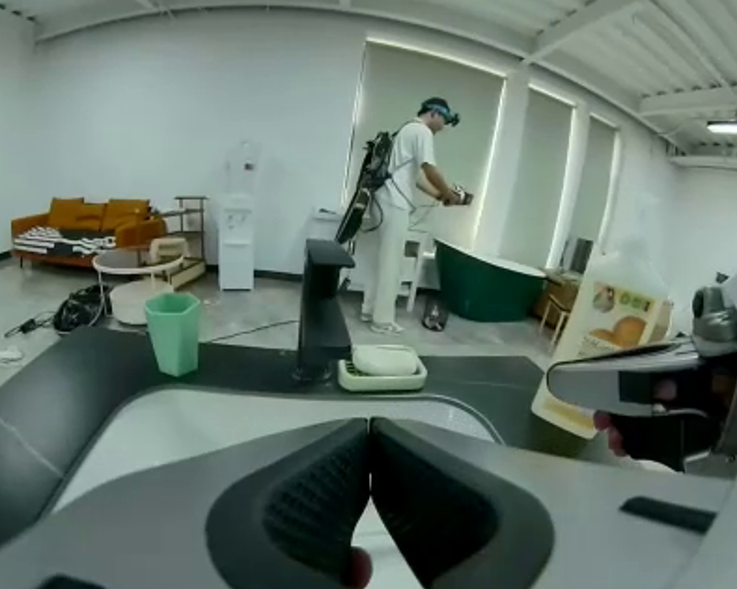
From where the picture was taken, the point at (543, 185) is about 3.2 m away.
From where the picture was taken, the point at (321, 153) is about 2.7 m away.
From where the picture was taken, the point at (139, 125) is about 2.2 m away.
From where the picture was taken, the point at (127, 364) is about 0.3 m away.
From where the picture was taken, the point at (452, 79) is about 2.6 m away.
